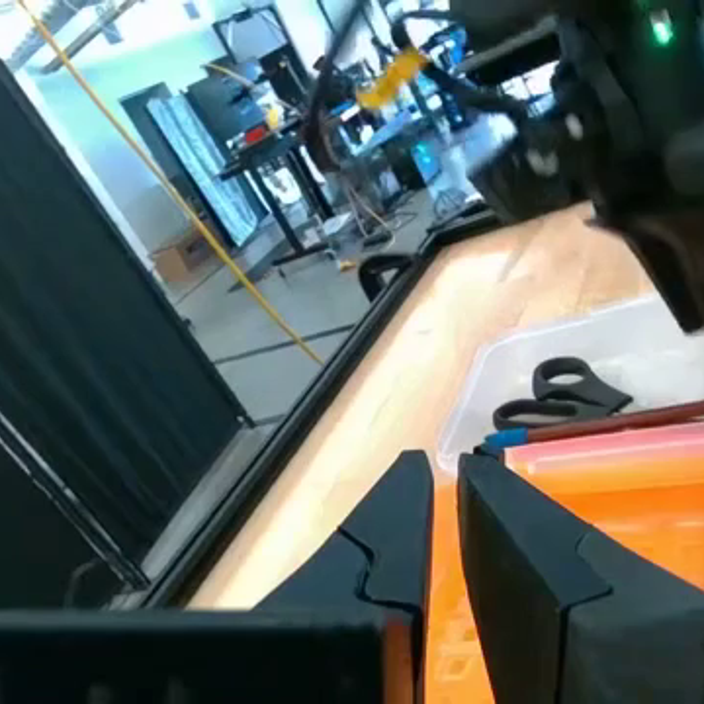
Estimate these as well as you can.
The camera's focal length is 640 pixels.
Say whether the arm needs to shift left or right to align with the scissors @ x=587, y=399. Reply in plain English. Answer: Measured against the claw, the scissors @ x=587, y=399 lie right.
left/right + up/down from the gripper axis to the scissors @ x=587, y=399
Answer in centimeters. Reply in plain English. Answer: Aligning the claw with the scissors @ x=587, y=399 in the end effector's frame takes 11.0 cm right and 9.1 cm down.
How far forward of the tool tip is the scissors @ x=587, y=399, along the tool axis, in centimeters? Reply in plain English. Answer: Along where the gripper points, the separation between its tips and the scissors @ x=587, y=399 is 23.8 cm.
